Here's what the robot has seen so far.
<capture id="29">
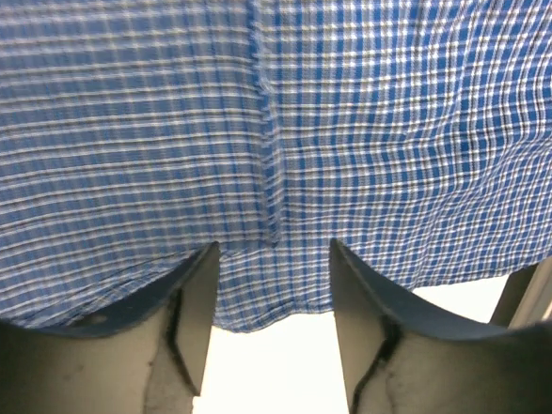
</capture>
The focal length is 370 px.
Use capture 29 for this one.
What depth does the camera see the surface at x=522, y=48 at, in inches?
5.7 inches.
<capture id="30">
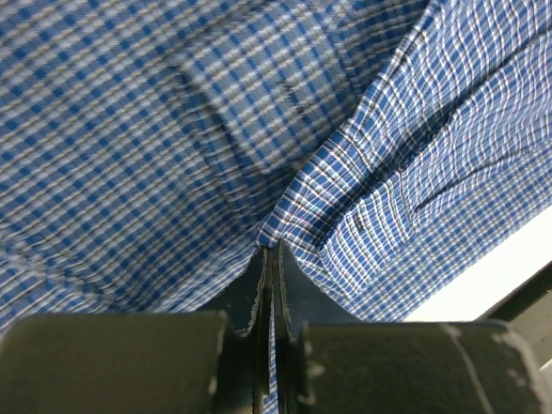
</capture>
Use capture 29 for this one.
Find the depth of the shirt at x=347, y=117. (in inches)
6.0 inches.
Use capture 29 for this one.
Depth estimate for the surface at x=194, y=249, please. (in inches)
6.9 inches.
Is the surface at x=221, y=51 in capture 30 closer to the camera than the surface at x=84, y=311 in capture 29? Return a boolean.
True
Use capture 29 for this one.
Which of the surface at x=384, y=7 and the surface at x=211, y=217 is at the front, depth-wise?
The surface at x=384, y=7.
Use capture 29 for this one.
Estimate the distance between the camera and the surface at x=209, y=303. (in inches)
4.8 inches.
